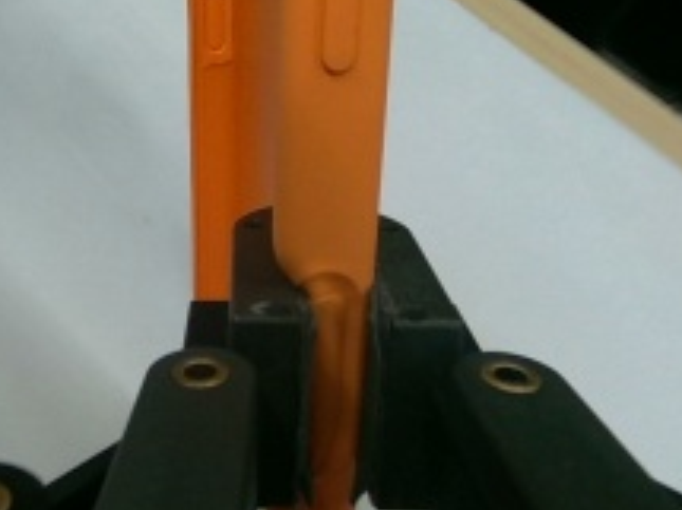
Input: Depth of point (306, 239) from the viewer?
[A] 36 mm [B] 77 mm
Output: B
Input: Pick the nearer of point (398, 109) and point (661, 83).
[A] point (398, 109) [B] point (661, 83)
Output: A
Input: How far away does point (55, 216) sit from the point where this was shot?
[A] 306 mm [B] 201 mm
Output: B
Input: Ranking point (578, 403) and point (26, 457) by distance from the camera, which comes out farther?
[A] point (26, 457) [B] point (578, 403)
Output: A
